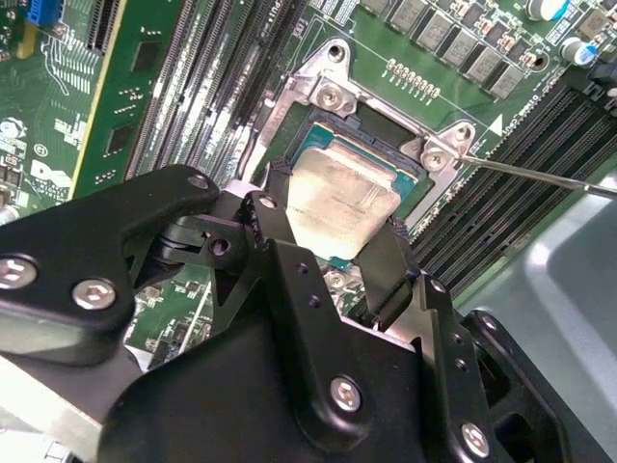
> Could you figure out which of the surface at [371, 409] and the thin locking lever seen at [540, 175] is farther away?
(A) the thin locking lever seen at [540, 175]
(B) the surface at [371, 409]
(A)
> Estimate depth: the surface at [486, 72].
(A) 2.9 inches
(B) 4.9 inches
(B)
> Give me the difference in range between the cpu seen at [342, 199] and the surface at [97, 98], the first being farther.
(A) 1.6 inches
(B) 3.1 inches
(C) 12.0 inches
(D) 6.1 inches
(A)
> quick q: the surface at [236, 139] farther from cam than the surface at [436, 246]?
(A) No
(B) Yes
(A)
